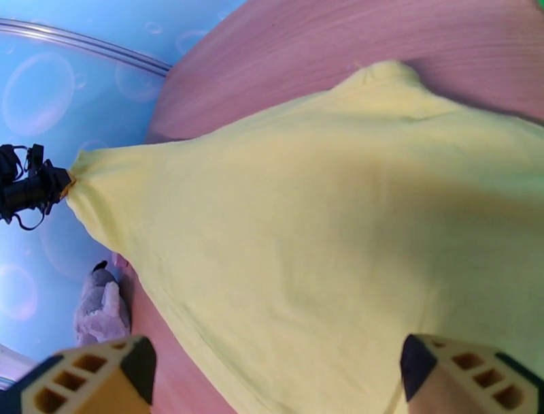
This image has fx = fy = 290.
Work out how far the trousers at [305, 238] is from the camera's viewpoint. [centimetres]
Approx. 17.8 centimetres.
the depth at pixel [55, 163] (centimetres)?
Approx. 54.9 centimetres.
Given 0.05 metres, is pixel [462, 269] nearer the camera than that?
No.
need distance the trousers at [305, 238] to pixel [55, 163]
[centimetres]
Approx. 71.9 centimetres.
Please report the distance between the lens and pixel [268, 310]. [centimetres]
Approx. 18.7 centimetres.
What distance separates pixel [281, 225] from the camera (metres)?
Approx. 0.197 metres.
